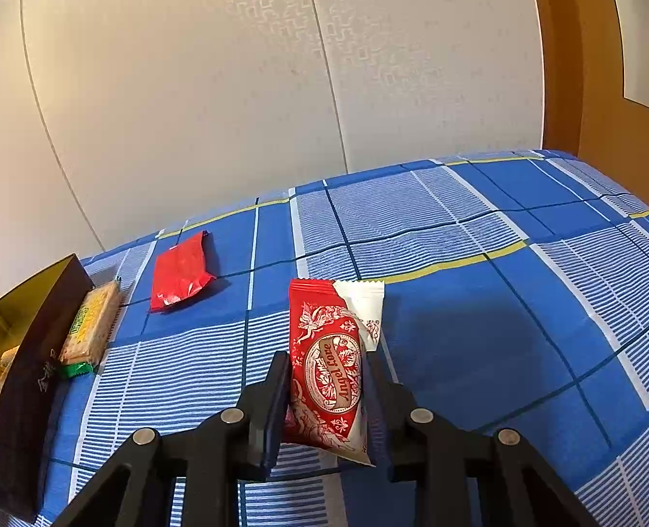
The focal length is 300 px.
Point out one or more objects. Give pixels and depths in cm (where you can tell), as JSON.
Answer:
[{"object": "wooden door", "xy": [616, 65]}, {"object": "blue checked cloth", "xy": [501, 329], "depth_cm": 14.3}, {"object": "pale wall", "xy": [236, 89], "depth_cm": 29.7}, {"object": "cracker pack", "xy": [92, 327], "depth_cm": 18.9}, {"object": "plain red packet", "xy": [181, 272], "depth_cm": 22.7}]

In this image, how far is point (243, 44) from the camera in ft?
0.871

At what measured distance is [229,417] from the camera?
0.074 metres

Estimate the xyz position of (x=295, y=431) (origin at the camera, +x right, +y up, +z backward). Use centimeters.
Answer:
(-1.2, -6.6, -10.2)

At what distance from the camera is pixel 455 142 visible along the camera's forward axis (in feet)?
1.237

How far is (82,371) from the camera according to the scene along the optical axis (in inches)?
6.68

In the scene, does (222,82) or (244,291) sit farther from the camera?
(222,82)

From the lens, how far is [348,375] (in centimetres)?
11.2

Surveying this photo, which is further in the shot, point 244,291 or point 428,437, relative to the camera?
point 244,291

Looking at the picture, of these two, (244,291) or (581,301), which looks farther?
(244,291)

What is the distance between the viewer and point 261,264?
0.234 m

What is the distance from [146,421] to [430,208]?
0.899ft

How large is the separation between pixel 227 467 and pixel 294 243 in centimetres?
20.3

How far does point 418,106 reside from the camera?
13.46 inches

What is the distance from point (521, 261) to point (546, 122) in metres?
0.395

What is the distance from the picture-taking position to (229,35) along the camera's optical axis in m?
0.255

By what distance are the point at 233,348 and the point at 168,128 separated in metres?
0.293

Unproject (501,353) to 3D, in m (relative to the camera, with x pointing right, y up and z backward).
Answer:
(0.094, -0.047, -0.132)
